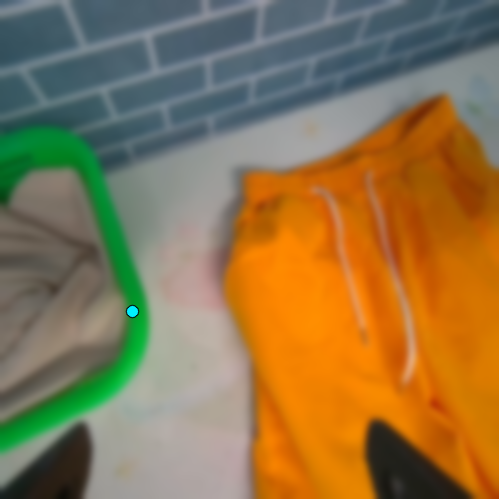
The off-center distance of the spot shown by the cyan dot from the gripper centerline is 79 mm left.
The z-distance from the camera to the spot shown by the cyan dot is 239 mm.
